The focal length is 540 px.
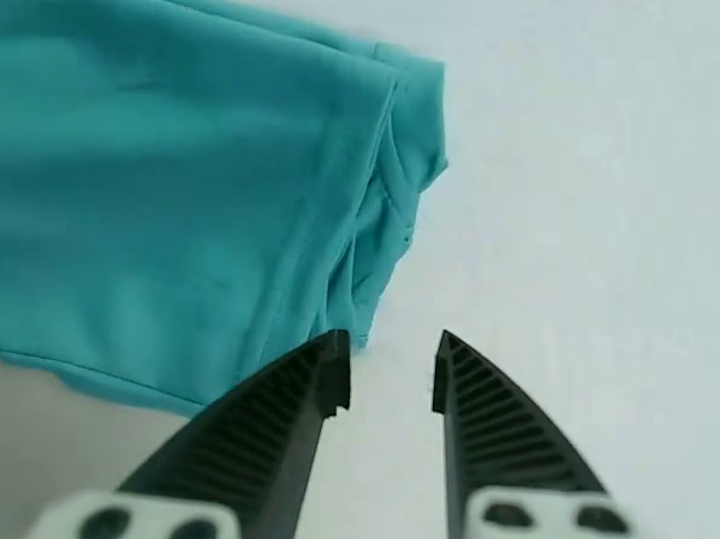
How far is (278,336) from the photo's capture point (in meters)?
0.21

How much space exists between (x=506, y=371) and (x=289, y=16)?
16.0 centimetres

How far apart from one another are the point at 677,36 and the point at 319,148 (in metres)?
0.14

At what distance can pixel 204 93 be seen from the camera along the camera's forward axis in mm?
205

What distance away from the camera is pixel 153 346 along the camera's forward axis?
219 mm

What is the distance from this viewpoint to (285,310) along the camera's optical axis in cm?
21.2

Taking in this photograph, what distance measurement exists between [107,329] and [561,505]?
0.628ft

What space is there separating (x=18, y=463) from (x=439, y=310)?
0.602 feet

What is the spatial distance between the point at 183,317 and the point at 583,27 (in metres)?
0.19

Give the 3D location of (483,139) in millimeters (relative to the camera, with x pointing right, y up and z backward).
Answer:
(47, 50, -206)

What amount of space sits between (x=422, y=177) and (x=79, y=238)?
0.14 m

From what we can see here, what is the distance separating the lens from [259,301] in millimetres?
213

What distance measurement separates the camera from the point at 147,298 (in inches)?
8.55

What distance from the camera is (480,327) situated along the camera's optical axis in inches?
8.42

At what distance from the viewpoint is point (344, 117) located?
199 millimetres

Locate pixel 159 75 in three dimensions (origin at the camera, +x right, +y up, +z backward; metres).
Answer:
(-0.074, 0.072, -0.205)

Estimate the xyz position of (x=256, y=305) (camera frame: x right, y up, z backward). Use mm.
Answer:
(-40, -14, -213)

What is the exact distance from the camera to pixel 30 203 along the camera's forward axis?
21.2 centimetres
